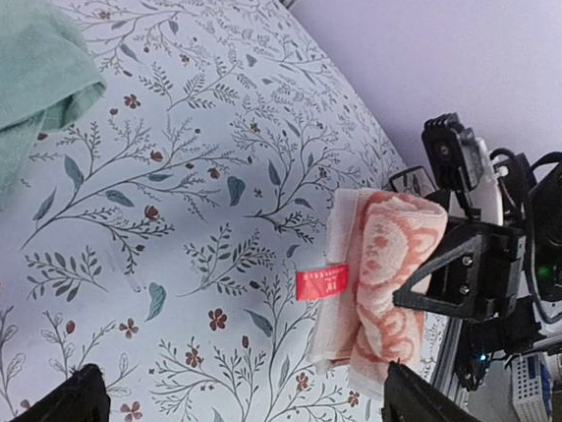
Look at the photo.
If the red tag at (320, 283) slid a bit rightward in the camera's view, would the room between it and the gripper become larger or smaller?
1) smaller
2) larger
2
With columns numbered from the right edge, is the column shift that would bring the towel at (383, 232) to the centre positive or negative?
1) positive
2) negative
1
